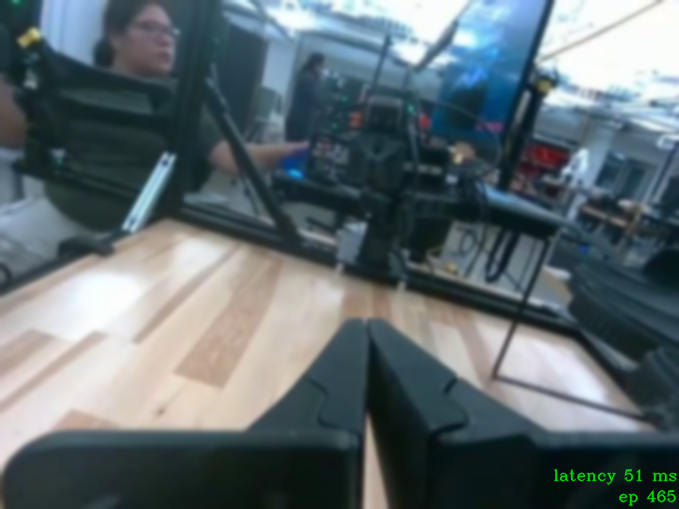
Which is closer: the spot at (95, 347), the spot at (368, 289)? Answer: The spot at (95, 347)
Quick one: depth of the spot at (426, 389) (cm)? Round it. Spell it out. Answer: Seven centimetres
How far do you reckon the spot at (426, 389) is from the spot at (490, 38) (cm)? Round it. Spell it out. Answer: One hundred twenty-eight centimetres
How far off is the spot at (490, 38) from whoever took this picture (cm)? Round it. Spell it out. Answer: One hundred seventeen centimetres
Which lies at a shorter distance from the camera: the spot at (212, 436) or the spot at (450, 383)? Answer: The spot at (212, 436)
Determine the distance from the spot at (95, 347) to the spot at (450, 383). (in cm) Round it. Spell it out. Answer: Forty-one centimetres
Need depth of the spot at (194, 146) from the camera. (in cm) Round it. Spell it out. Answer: Seventy-six centimetres
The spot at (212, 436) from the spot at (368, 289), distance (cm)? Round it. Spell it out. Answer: Seventy-one centimetres
